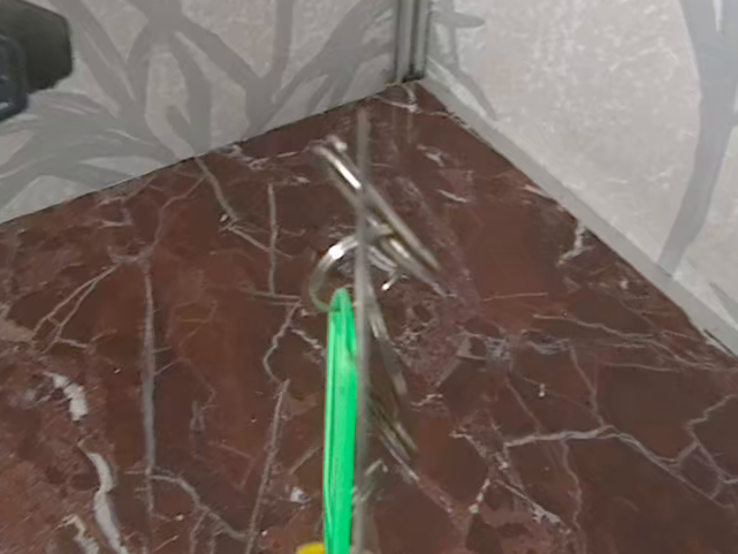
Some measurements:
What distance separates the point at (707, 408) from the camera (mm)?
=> Around 610 millimetres.
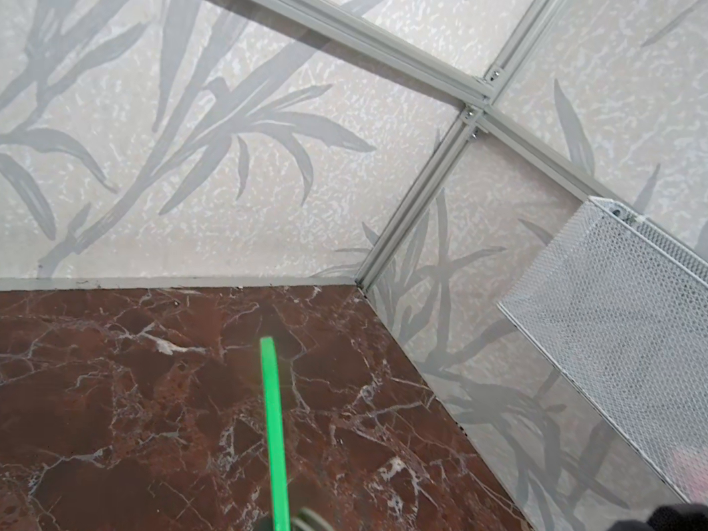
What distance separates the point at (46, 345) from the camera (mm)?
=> Around 451 millimetres.
